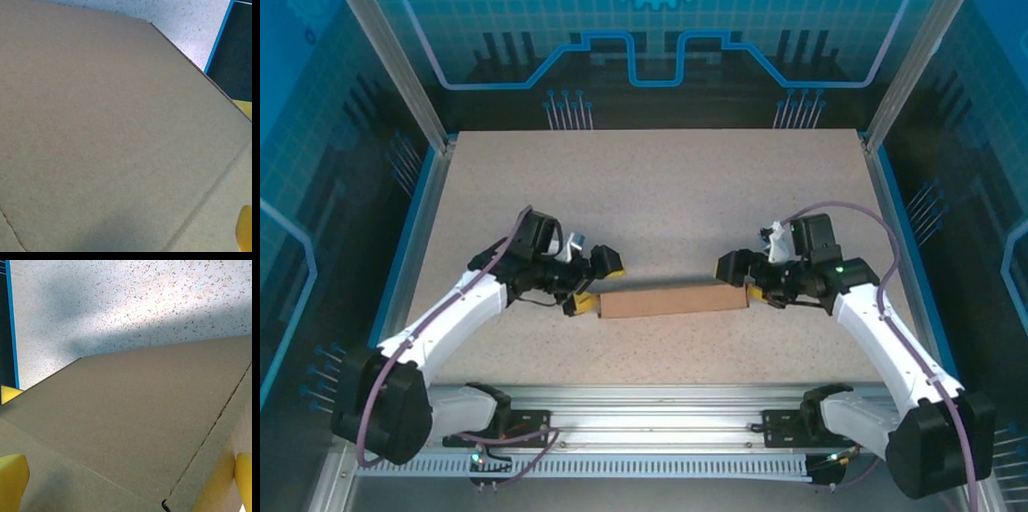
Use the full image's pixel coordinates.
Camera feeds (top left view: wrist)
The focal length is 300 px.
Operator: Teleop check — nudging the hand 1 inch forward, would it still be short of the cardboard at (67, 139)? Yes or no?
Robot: Yes
